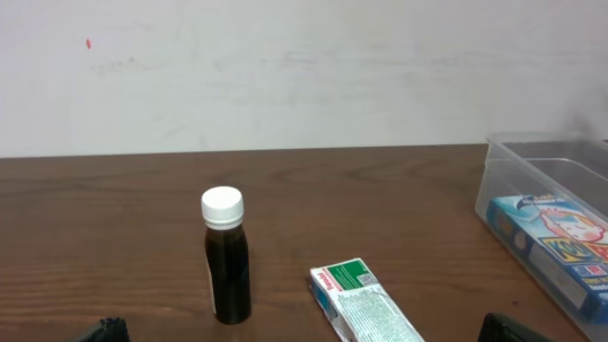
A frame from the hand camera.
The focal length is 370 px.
Do you know how wide the small dark bottle located at x=221, y=201 is? -> 3.0 cm
Compare the depth of the container located at x=567, y=167 and the small dark bottle located at x=221, y=201; which is closer to the camera? -> The small dark bottle
